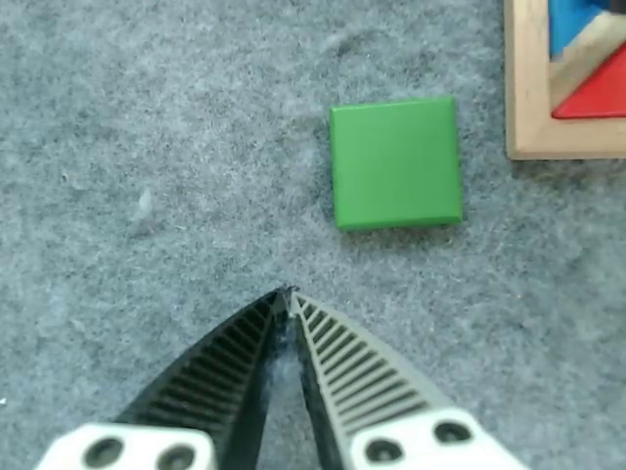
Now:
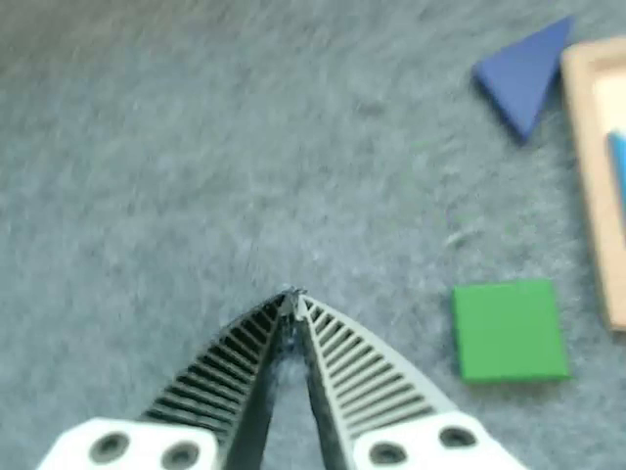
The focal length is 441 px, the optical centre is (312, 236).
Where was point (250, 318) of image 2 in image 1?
on the gripper
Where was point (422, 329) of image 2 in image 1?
[289, 164]
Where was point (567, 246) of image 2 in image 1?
[477, 55]
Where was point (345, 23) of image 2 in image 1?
out of view
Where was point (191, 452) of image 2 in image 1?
on the gripper
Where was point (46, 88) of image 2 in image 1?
out of view
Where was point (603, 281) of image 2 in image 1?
[516, 98]
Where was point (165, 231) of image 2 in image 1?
out of view
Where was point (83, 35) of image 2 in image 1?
out of view
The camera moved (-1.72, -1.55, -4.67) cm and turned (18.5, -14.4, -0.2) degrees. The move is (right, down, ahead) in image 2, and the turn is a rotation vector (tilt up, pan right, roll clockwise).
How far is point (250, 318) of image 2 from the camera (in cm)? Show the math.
Same point in image 1: it moves with the camera, so can't triangulate
Estimated depth ≈ 11.4 cm
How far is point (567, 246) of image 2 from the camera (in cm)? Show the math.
Same point in image 1: (477, 55)
Lens distortion: small
Corrected for the turn = (477, 55) rotated by (-18.5, 14.4, 0.2) degrees = (600, 195)
Shift in y = 195 − 246 = -51 px
Pixels from centre = 195 − 236 = -41 px
Depth = (focal length × move down − pixels from centre × move ahead) / shift = (441 × (-1.55) − (-41) × (-4.67)) / (-51) = (-683.55 − 191.47) / (-51) = -875.02 / (-51) = 17.2 cm
